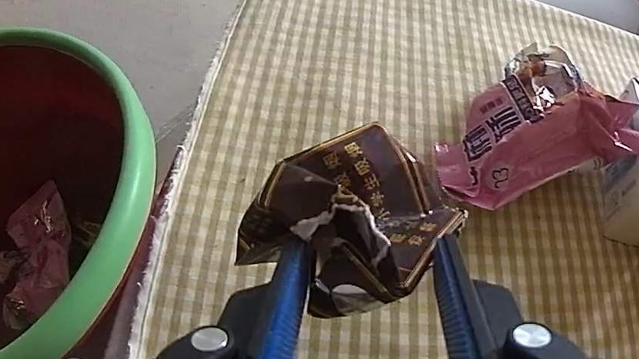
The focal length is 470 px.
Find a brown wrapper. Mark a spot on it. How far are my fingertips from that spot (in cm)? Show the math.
Where the fingertips would meet: pixel (372, 254), depth ≈ 13.1 cm
Brown wrapper: pixel (360, 249), depth ≈ 11.6 cm
Ahead = object depth - fingertip depth = 11.6 - 13.1 = -1.5 cm
Right of the fingertips ≈ -0.3 cm
Down from the fingertips ≈ -0.5 cm
Distance = √(ahead² + right² + down²) = √((-1.5)² + (-0.3)² + (-0.5)²) = 1.6 cm
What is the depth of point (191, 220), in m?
0.239
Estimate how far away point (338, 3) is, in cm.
36.8
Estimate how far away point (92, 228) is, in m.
0.385
